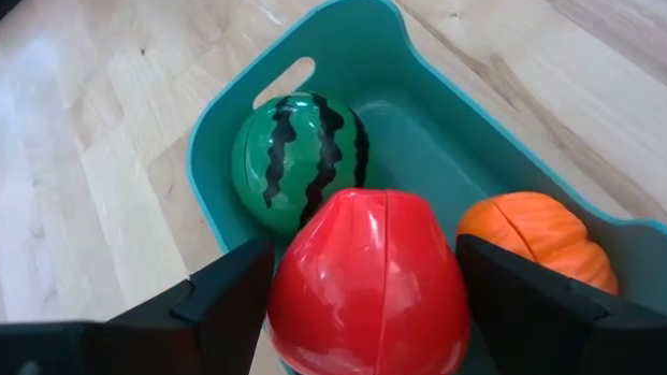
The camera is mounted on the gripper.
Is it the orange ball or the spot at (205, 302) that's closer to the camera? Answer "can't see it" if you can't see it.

spot at (205, 302)

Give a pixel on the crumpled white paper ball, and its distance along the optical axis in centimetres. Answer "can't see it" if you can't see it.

can't see it

